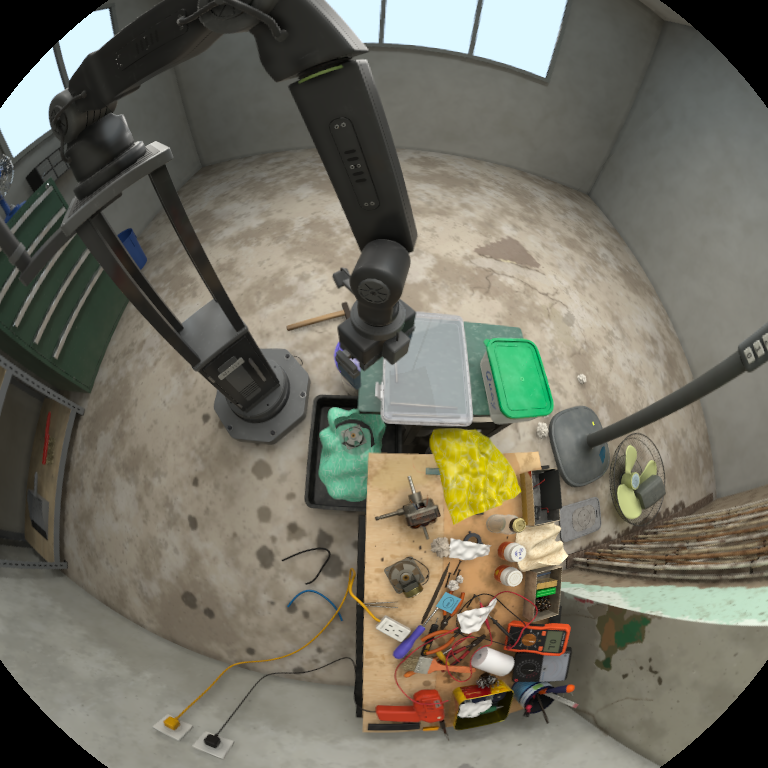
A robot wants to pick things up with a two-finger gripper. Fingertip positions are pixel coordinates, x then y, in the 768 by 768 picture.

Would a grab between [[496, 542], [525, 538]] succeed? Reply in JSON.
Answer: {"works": false, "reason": "slips"}

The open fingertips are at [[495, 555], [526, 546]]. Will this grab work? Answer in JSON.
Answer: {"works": true}

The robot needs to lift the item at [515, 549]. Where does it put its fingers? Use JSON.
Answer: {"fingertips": [[506, 564], [515, 539]]}

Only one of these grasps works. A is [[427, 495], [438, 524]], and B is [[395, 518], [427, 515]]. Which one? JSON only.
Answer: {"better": "A", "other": "finger_hits_object"}

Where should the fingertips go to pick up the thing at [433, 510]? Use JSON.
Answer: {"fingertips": [[402, 504], [420, 530]]}

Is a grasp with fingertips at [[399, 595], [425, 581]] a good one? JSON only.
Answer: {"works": true}

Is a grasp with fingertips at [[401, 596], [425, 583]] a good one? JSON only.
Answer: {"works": true}

